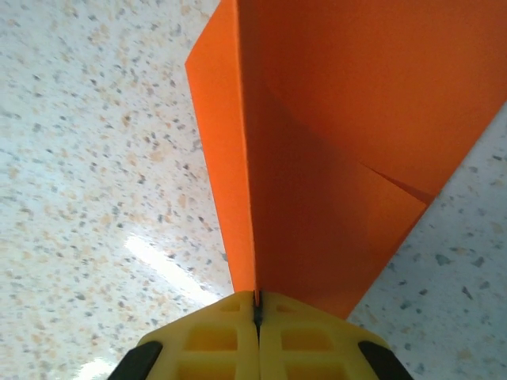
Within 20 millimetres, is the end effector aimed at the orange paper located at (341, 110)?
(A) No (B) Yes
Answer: (A)
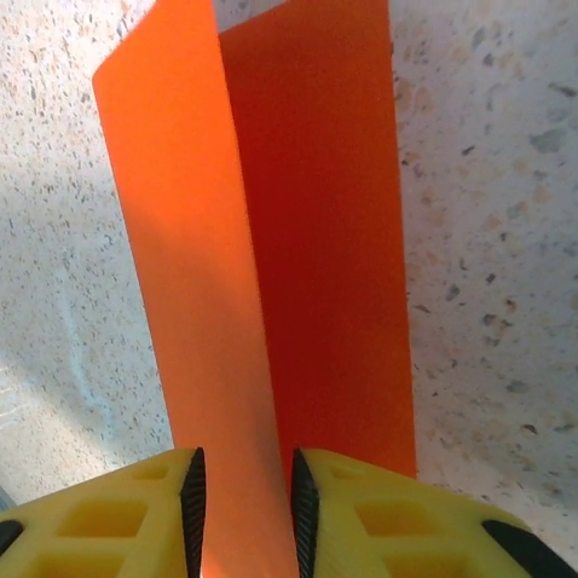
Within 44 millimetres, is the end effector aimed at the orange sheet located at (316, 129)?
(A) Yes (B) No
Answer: (B)
